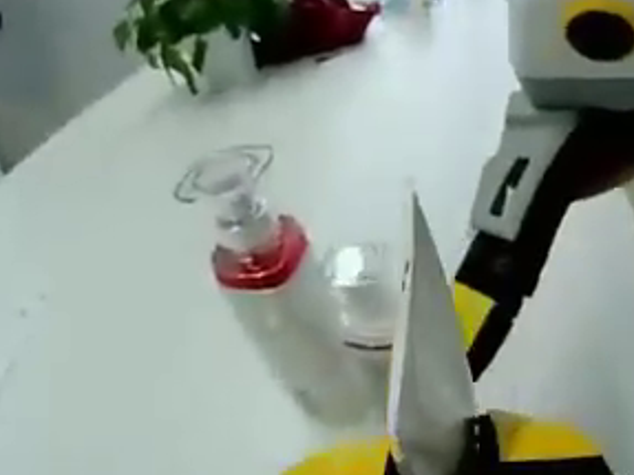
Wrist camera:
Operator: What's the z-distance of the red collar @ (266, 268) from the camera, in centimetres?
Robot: 19.6 centimetres
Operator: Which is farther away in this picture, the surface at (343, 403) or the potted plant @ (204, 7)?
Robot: the potted plant @ (204, 7)
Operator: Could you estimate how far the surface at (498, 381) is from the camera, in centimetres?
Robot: 25.6 centimetres
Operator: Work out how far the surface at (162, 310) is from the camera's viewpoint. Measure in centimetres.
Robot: 40.1 centimetres
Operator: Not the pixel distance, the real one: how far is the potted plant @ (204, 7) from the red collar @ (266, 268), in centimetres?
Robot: 73.1 centimetres
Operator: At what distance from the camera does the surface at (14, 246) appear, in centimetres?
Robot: 61.1 centimetres
